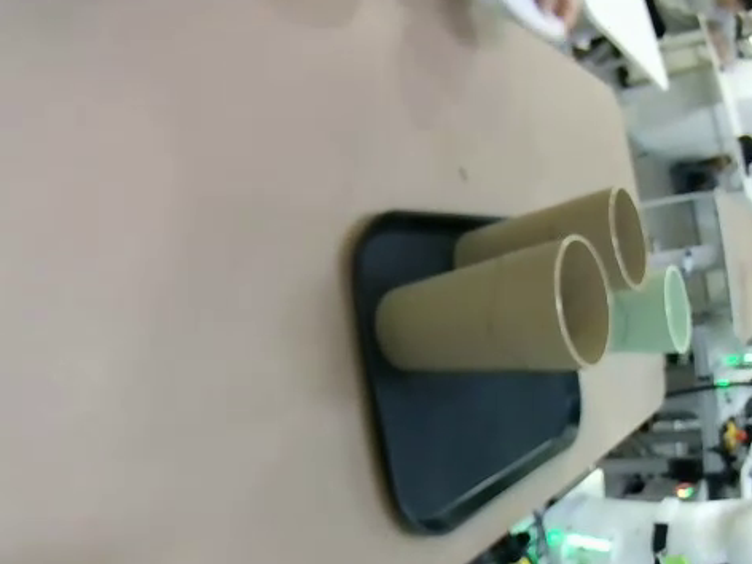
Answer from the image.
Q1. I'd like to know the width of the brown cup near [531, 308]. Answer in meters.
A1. 0.072 m

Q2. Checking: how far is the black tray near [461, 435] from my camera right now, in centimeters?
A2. 50.7 cm

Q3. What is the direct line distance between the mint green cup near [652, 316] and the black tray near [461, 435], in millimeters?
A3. 212 mm

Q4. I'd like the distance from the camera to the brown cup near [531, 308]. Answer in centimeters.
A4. 34.1 cm

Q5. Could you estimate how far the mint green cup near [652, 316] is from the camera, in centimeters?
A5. 52.9 cm

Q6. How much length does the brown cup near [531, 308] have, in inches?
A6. 6.7 in

